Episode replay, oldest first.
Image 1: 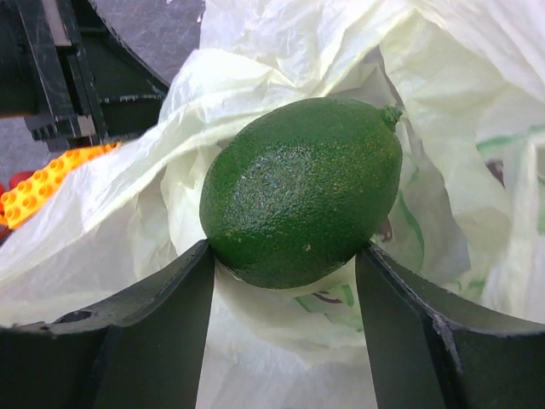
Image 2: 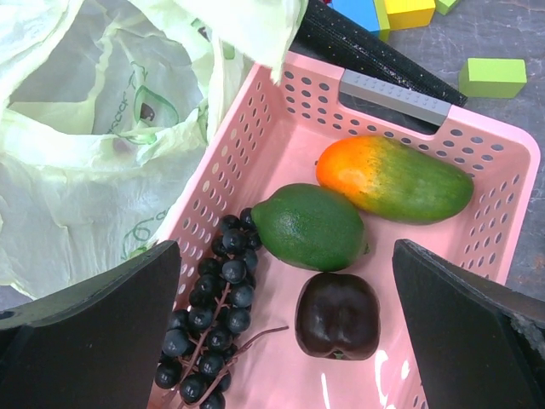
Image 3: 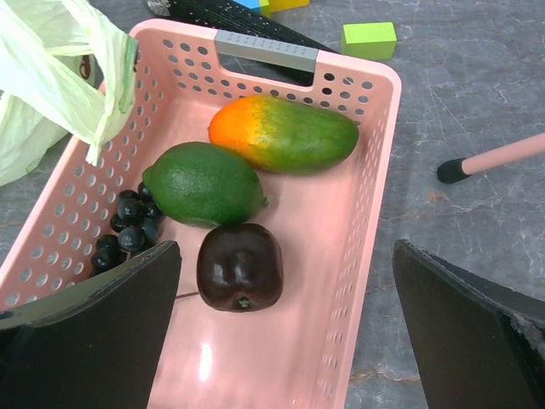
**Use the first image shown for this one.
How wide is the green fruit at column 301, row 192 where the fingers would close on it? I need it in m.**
0.071 metres

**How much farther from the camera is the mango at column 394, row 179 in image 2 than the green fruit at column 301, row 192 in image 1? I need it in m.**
0.155 metres

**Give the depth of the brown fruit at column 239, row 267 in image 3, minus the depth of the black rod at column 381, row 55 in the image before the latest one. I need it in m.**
-0.080 metres

